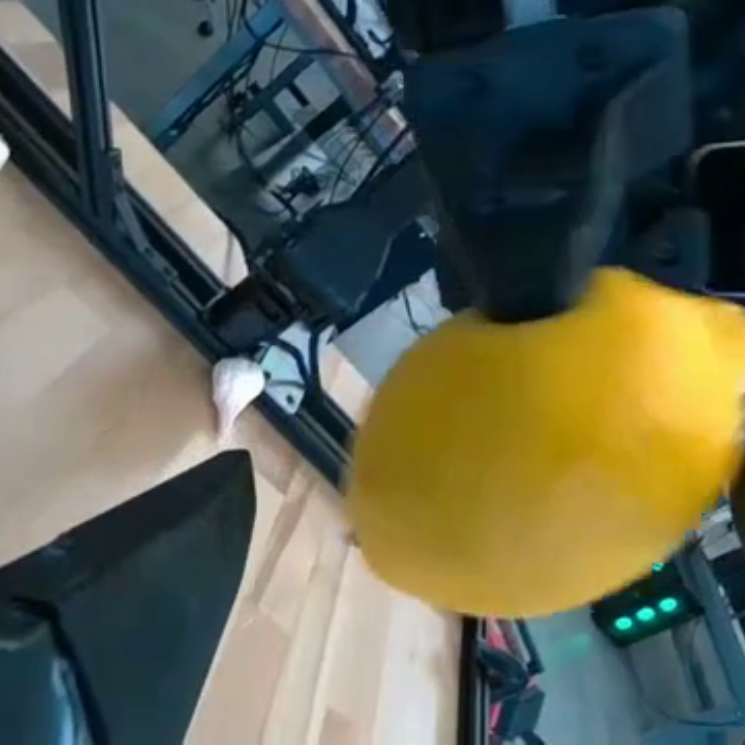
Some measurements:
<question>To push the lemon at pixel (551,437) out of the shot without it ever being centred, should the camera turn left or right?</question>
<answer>Left</answer>
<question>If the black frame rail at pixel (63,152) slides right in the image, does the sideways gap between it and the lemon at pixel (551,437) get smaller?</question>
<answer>Yes</answer>
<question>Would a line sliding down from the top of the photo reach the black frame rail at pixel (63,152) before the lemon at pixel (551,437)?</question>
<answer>Yes</answer>
